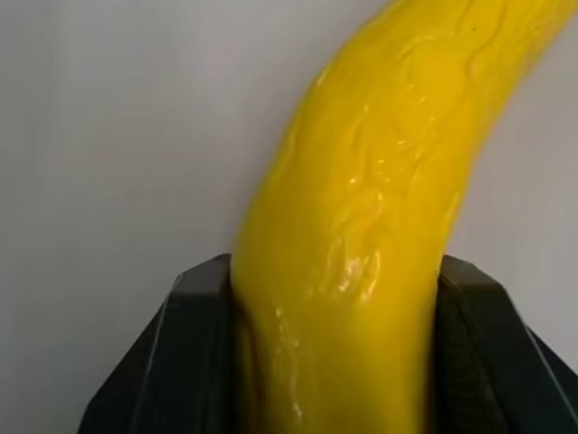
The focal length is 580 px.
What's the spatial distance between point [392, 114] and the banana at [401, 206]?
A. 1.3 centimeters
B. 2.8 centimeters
A. 1.3 centimeters
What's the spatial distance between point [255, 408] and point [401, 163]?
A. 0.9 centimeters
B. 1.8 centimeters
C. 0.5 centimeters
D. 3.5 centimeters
D. 3.5 centimeters
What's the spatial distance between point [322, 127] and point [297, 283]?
2.1 centimeters
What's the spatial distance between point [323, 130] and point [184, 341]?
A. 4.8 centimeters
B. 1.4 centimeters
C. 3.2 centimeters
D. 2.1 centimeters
C. 3.2 centimeters
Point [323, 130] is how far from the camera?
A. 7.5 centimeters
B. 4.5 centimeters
A. 7.5 centimeters
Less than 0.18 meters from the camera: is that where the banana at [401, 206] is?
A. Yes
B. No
A. Yes
